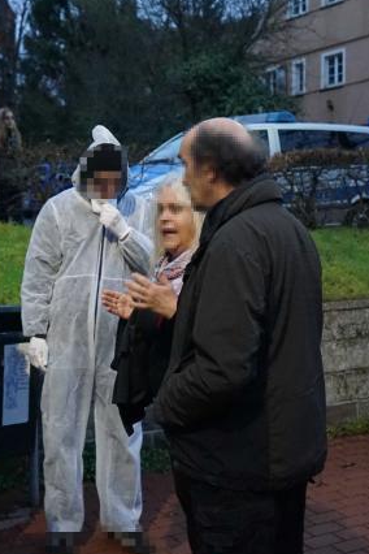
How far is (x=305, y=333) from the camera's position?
8.43ft

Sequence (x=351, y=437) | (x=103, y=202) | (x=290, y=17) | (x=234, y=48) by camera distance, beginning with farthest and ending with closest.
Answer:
(x=290, y=17)
(x=234, y=48)
(x=351, y=437)
(x=103, y=202)

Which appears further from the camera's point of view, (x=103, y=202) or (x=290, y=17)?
(x=290, y=17)

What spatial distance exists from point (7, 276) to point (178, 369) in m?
3.87

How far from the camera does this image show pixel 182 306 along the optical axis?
8.80 ft

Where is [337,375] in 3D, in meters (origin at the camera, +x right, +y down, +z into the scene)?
(1.06, 0.69, 6.53)

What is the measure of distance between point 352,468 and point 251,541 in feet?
11.4

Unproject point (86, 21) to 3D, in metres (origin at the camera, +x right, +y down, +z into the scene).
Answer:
(-3.33, -8.67, 31.21)

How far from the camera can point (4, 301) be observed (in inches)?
233

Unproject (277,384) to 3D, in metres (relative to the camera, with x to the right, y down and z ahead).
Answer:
(0.25, 0.30, 2.56)

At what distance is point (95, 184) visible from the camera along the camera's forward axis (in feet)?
14.2

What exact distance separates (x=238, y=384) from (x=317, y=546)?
8.18 ft

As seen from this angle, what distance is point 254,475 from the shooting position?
2549 millimetres

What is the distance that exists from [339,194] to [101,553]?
585 cm

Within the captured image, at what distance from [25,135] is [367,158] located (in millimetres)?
23747

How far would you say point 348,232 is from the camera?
9062 mm

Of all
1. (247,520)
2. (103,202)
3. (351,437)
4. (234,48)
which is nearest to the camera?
(247,520)

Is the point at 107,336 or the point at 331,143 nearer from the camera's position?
the point at 107,336

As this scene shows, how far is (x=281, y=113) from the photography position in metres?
15.7

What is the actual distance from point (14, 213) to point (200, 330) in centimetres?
812

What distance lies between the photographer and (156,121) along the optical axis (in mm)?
27721

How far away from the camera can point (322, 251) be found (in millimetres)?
7667
